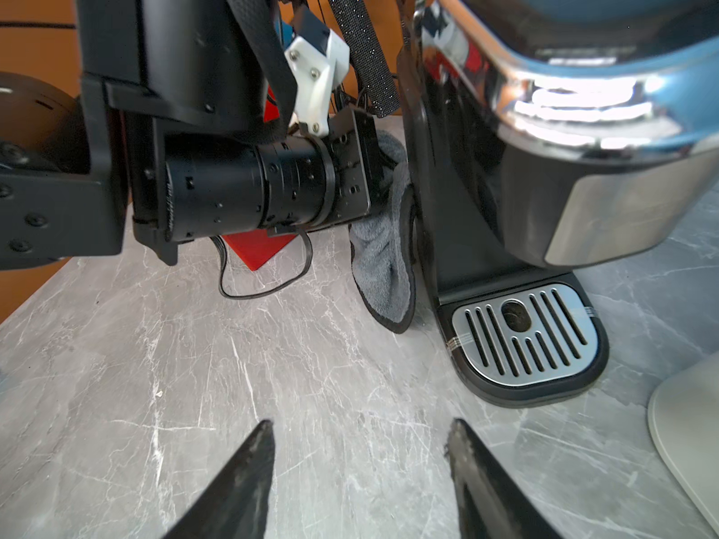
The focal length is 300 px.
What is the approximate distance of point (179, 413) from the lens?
1.046 ft

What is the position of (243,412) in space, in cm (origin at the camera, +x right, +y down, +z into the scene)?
(-11.3, 13.0, 29.9)

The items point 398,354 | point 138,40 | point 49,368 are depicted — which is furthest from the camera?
point 49,368

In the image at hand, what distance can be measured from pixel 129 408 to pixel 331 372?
0.24 metres

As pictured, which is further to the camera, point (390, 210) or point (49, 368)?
point (49, 368)

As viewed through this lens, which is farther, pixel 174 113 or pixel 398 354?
pixel 398 354

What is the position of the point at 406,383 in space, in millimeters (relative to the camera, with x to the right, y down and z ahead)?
(42, 94, 270)

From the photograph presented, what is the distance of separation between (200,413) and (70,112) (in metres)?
0.27

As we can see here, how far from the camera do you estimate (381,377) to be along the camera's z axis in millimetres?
279

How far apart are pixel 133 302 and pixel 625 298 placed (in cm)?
58.4

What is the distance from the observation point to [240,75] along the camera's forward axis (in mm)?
130

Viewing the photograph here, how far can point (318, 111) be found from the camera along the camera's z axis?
0.22 meters

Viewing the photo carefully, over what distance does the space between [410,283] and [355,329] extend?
0.09 metres

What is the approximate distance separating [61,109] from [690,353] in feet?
1.34

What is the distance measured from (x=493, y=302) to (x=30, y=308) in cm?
70.9

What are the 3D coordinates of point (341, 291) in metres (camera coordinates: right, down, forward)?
(-0.021, 0.023, 0.347)

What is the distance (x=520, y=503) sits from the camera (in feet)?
0.20

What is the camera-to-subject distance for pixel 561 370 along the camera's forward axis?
8.76 inches

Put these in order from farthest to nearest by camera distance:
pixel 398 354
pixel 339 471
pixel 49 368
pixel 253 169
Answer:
pixel 49 368, pixel 398 354, pixel 339 471, pixel 253 169

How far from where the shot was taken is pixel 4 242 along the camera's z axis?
4.74 inches

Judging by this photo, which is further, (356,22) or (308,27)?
(356,22)

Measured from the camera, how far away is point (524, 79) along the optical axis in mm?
79

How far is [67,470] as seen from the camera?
31.9 centimetres
